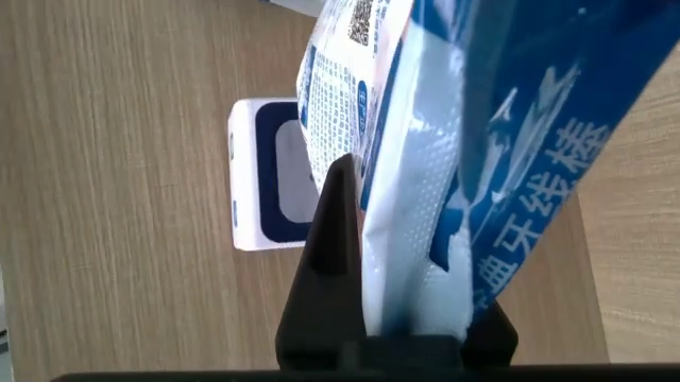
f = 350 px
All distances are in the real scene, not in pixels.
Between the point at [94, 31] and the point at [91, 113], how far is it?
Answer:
About 5.4 cm
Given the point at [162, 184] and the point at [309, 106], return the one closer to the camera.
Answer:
The point at [309, 106]
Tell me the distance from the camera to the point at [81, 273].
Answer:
About 20.9 cm
